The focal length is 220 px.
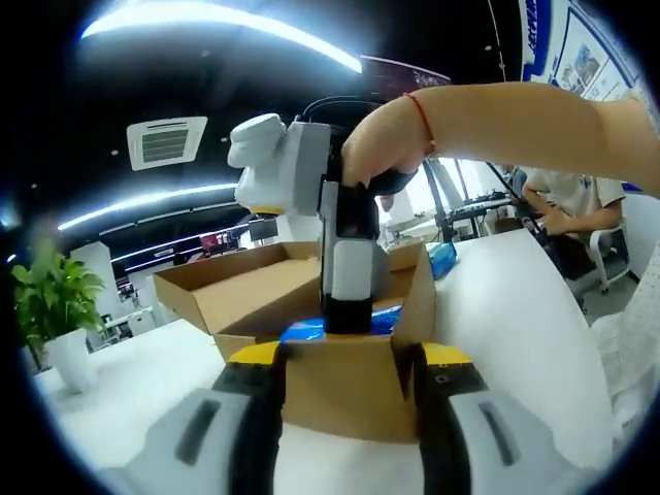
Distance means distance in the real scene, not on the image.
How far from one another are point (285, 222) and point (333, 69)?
426.1cm

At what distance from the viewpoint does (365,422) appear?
0.10 meters

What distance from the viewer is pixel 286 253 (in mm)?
448

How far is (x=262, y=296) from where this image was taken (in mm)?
234

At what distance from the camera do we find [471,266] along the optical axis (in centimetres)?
41.1

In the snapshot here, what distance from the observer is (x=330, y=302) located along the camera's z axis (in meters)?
0.12

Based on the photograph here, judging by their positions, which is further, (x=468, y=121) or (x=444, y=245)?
(x=444, y=245)

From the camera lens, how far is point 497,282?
0.934 ft

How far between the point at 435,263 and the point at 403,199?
4.59 metres

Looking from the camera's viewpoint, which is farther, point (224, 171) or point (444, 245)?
point (224, 171)

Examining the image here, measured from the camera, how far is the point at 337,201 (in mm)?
124

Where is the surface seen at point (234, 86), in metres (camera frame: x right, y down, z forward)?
(-1.169, -1.735, 1.568)

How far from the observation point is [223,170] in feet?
10.61

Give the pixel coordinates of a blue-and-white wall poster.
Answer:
[572,46]

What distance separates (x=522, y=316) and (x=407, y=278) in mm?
207

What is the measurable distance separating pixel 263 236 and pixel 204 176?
1576mm

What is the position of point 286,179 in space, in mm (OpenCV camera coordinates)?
(-36, -43, 125)

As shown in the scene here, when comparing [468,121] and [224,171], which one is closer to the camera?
[468,121]
